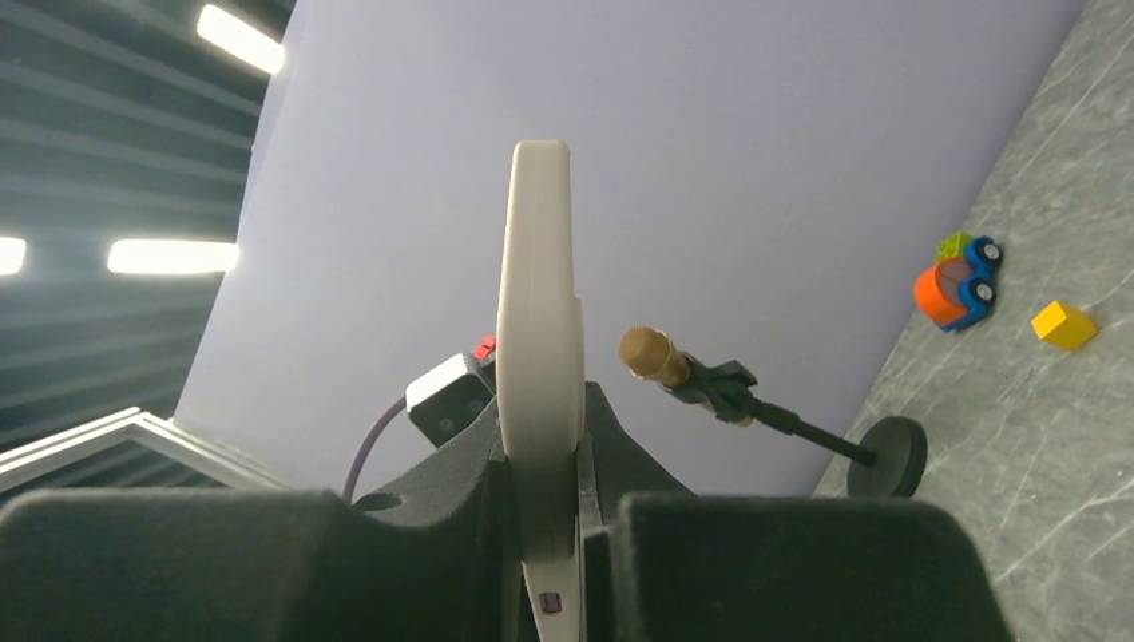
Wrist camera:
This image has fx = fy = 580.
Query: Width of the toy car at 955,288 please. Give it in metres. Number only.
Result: 0.085
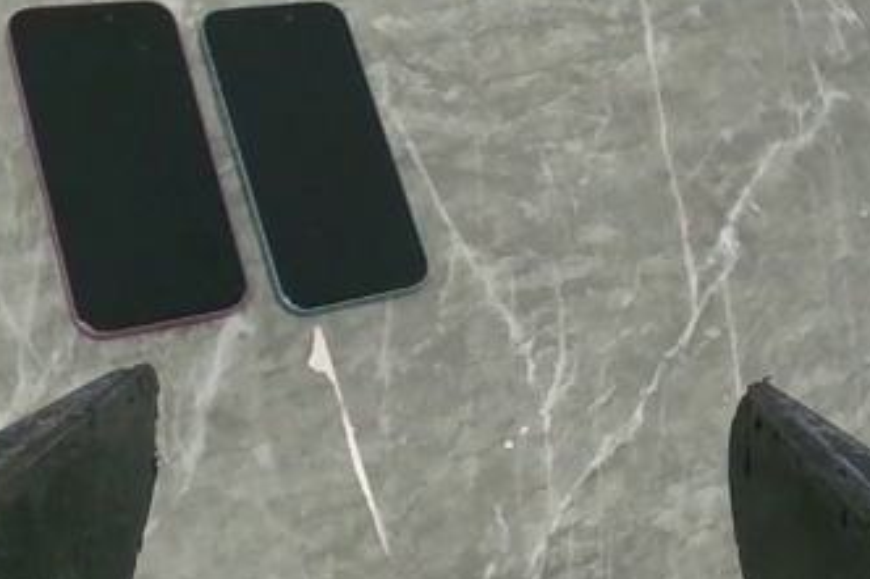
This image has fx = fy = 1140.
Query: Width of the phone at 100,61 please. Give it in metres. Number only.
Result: 0.070
